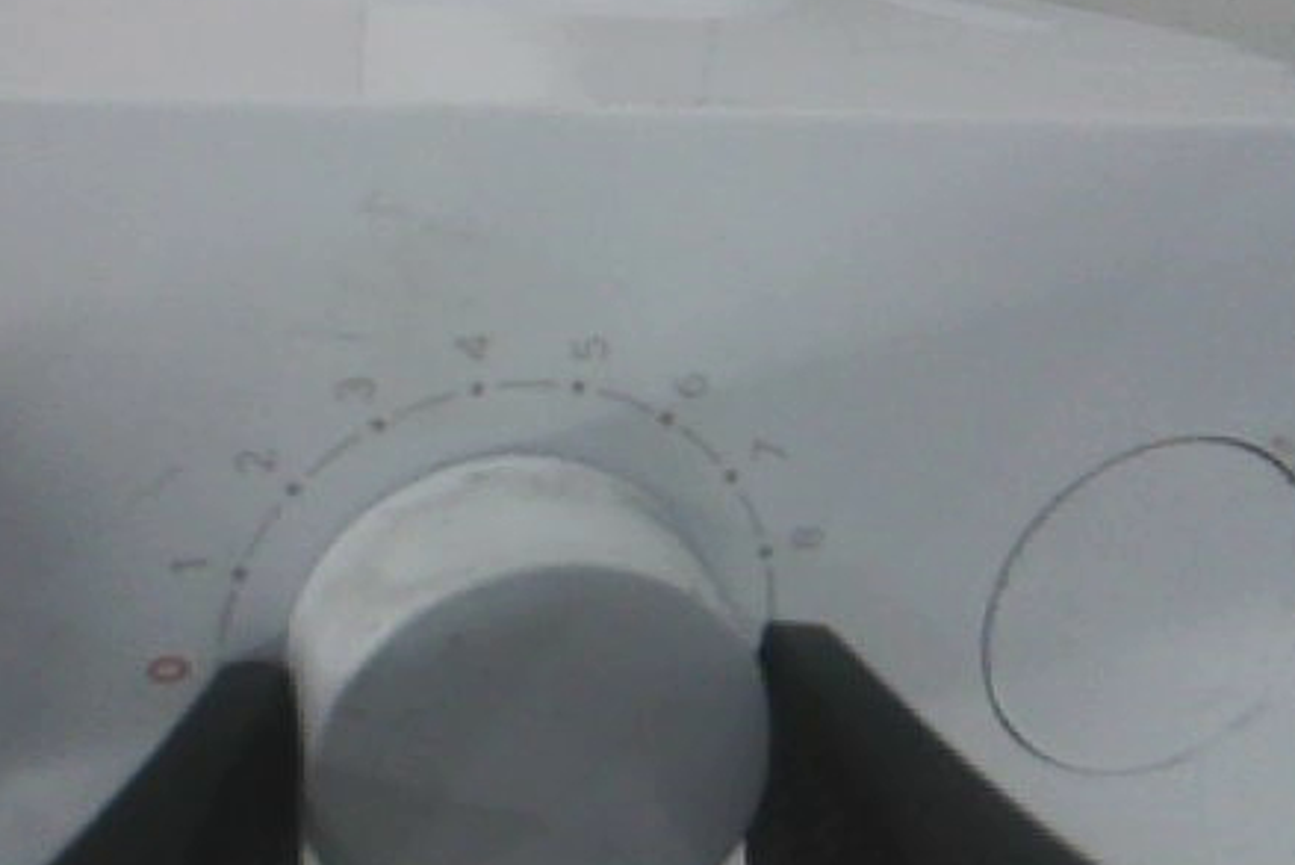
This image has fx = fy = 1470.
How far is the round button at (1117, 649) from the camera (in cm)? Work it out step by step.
Real span ≈ 3.5 cm
Opposite edges: (1044, 758), (1255, 448)
Span in the image = sqrt((1255 - 1044)^2 + (758 - 448)^2) = 375 px
Distance = focal length * real span / span in the image = 1470 * 3.5 / 375 = 13.7 cm
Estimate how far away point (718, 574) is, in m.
0.128
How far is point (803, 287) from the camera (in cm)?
12.0
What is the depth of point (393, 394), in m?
0.116
